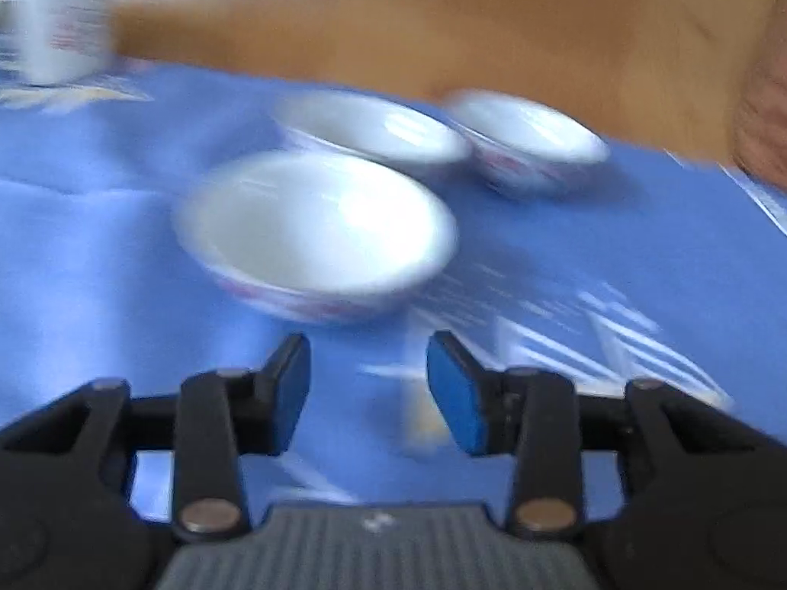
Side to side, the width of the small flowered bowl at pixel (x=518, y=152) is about 88 millimetres.
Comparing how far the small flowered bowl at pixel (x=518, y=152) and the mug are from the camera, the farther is the mug.
